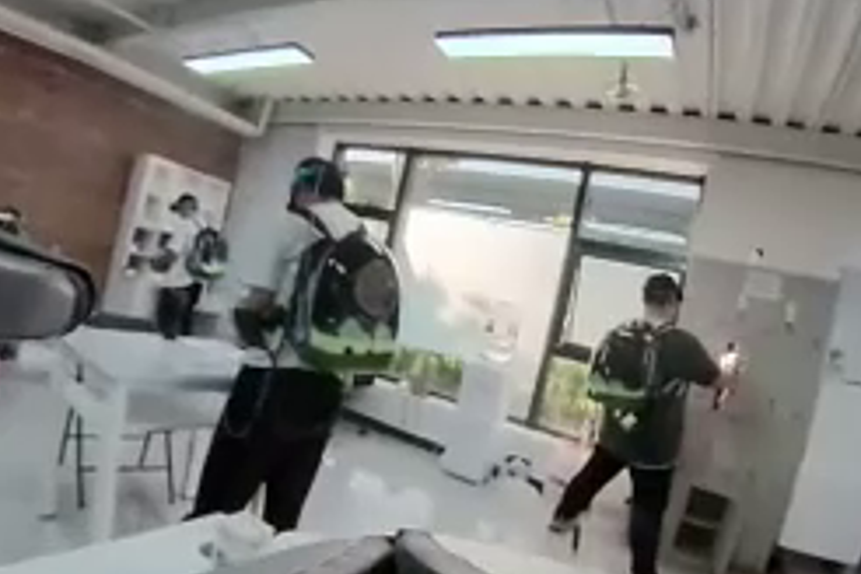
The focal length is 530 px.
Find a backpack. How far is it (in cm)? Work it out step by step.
Location: (624, 372)
Edge pixels: (623, 323), (623, 411)
Span in the image = 411 − 323 = 88 px
Actual span ≈ 45.4 cm
Distance = focal length × actual span ÷ span in the image = 530 × 45.4 ÷ 88 = 273.4 cm
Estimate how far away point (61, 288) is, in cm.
16.8
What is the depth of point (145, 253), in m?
4.582
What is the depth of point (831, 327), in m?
2.593
